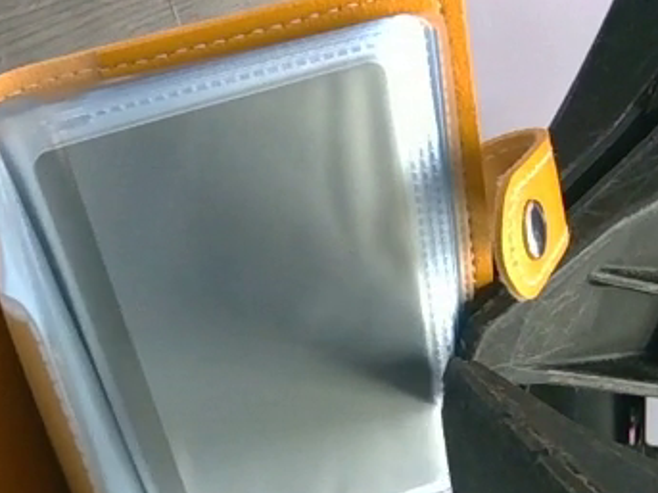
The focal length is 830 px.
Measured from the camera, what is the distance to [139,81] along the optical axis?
0.104 m

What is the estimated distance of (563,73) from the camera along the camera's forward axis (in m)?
0.711

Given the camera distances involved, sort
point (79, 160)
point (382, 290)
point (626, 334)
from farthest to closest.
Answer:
point (626, 334), point (382, 290), point (79, 160)

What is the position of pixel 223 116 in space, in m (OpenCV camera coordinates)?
(-0.014, -0.017, 0.109)

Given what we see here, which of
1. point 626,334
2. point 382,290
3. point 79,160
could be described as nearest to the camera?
point 79,160

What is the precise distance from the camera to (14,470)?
0.096 m

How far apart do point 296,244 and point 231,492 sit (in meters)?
0.043

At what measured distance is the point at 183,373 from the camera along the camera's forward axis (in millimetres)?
120

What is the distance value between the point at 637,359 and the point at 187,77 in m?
0.133

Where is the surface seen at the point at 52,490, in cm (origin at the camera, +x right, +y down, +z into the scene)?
(-3.7, 3.2, 10.7)

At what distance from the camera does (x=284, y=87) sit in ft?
0.361

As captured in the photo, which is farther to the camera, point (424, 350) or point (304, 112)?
point (424, 350)

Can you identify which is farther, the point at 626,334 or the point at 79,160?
the point at 626,334

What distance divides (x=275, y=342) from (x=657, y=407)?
0.403m

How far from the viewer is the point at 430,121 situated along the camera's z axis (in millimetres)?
117

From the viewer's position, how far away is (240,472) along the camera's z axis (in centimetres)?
13.1

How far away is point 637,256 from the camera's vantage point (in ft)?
0.571

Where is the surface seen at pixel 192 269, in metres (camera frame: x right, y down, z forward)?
(-0.019, 0.003, 0.116)

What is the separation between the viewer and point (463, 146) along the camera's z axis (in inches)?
4.85

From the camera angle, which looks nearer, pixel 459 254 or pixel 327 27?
pixel 327 27

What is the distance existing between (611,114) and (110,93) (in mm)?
120
